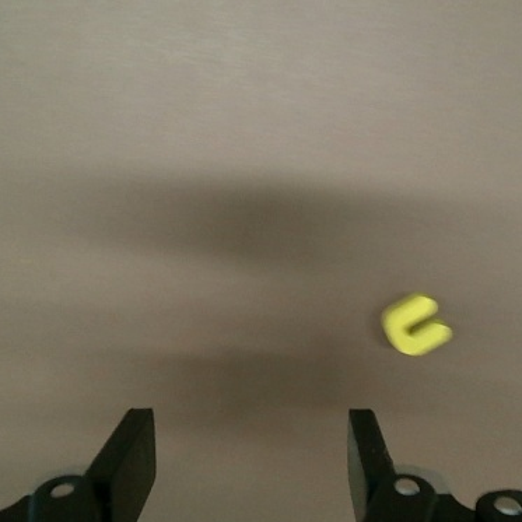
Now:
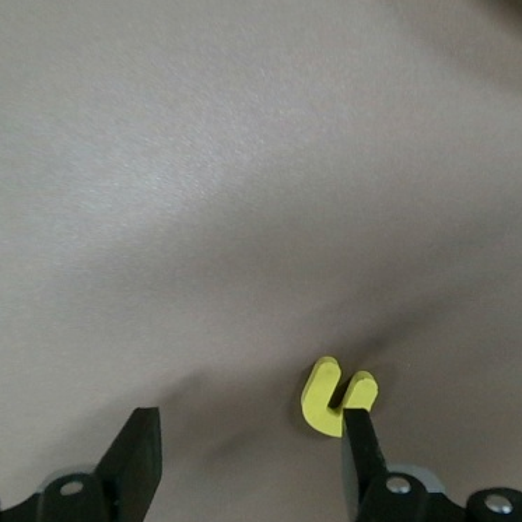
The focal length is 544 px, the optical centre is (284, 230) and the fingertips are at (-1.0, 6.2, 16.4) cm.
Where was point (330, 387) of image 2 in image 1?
[409, 309]
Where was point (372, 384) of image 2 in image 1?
[443, 328]
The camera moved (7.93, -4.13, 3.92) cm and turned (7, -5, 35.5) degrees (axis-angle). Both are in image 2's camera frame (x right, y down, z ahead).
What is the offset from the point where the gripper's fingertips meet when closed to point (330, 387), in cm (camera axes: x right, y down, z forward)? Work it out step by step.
Match in image 1: (409, 309)
Lens distortion: small
With the camera's turn undone = (409, 309) rotated by (-7, 5, -35.5) degrees = (504, 270)
Parallax in x = 504 − 330 = 174 px
Pixels from centre = 504 − 284 = 220 px
Depth = (focal length × move right − pixels from centre × move ahead) / parallax = (544 × 7.93 − 220 × 3.92) / 174 = (4313.92 − 862.4) / 174 = 3451.52 / 174 = 19.8 cm
Right of the camera = (x − centre x) × depth / focal length = (330 − 284) × 19.8 / 544 = 1.7 cm
Down from the camera = (y − centre y) × depth / focal length = (387 − 230) × 19.8 / 544 = 5.7 cm
From the fingertips = (right, down, depth) − fingertips = (1.7, 5.7, 19.8) − (-1.0, 6.2, 16.4) = (2.7, -0.5, 3.4) cm
Between the fingers? no
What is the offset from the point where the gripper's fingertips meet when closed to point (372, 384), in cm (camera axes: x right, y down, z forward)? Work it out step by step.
Match in image 1: (443, 328)
Lens distortion: small
With the camera's turn undone = (443, 328) rotated by (-7, 5, -35.5) degrees = (546, 266)
Parallax in x = 546 − 372 = 174 px
Pixels from centre = 546 − 284 = 262 px
Depth = (focal length × move right − pixels from centre × move ahead) / parallax = (544 × 7.93 − 262 × 3.92) / 174 = (4313.92 − 1027.04) / 174 = 3286.88 / 174 = 18.9 cm
Right of the camera = (x − centre x) × depth / focal length = (372 − 284) × 18.9 / 544 = 3.1 cm
Down from the camera = (y − centre y) × depth / focal length = (384 − 230) × 18.9 / 544 = 5.4 cm
From the fingertips = (right, down, depth) − fingertips = (3.1, 5.4, 18.9) − (-1.0, 6.2, 16.4) = (4.1, -0.8, 2.5) cm
Between the fingers? no
